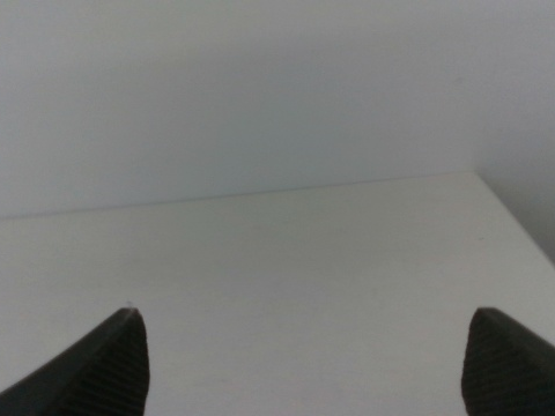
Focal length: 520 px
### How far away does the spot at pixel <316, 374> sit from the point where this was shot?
Roughly 37.3 centimeters.

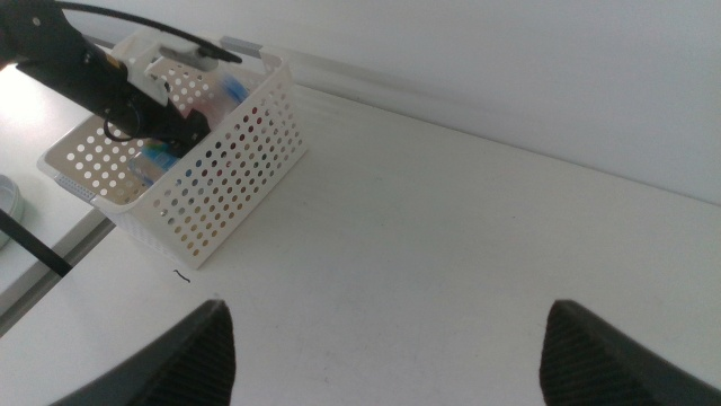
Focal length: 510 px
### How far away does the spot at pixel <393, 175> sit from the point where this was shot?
Roughly 64.0 centimeters.

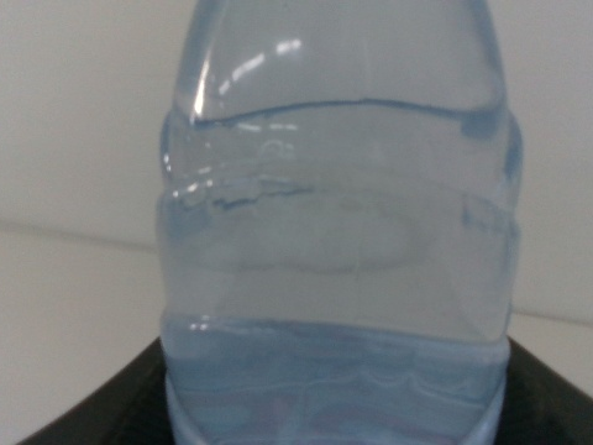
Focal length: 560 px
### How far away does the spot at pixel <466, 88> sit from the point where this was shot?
Roughly 28.1 centimeters.

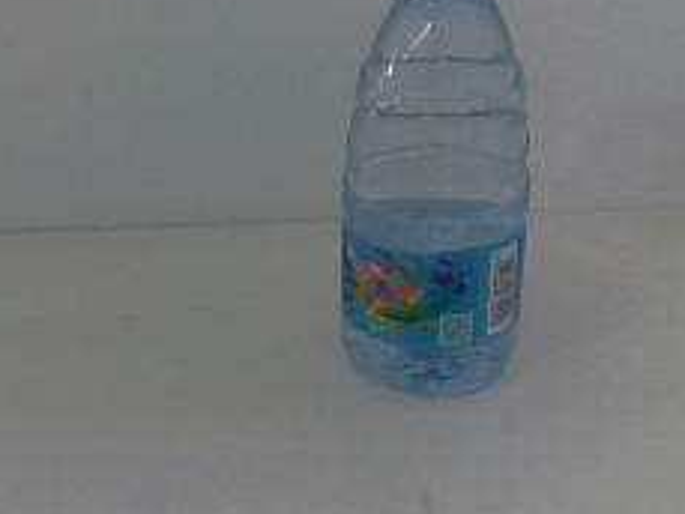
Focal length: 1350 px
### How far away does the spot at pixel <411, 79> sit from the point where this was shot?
Roughly 46.7 centimeters.

